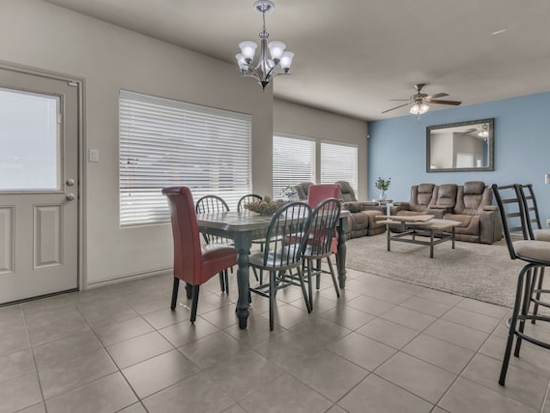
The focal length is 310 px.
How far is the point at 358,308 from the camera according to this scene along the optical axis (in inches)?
99.2

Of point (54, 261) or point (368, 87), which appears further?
point (368, 87)

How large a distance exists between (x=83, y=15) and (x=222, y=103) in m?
1.65

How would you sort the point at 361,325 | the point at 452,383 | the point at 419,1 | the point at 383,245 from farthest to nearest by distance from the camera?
the point at 383,245, the point at 419,1, the point at 361,325, the point at 452,383

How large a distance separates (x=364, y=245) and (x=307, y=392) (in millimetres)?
3817

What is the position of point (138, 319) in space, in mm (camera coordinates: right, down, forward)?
(-1040, 866, 2366)

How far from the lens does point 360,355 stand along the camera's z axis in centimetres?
181

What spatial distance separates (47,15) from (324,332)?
358cm

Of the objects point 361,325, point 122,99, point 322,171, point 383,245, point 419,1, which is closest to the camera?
point 361,325

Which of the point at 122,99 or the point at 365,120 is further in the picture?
the point at 365,120

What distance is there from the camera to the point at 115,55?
320 centimetres

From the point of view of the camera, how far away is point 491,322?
7.26 feet

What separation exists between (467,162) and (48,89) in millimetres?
7066

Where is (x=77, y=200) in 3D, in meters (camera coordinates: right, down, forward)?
(-1.92, -0.06, 3.03)

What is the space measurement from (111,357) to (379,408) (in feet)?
5.01

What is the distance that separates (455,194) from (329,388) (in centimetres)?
578

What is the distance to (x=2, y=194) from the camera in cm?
264

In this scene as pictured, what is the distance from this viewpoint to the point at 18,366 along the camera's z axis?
177cm

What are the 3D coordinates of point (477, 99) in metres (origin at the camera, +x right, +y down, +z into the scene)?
(3.89, -2.06, 5.78)

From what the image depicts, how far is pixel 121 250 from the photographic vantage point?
3.29 metres

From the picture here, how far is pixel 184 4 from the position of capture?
2793 mm

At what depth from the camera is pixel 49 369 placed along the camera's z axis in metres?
1.73

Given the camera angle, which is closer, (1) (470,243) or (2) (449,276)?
(2) (449,276)
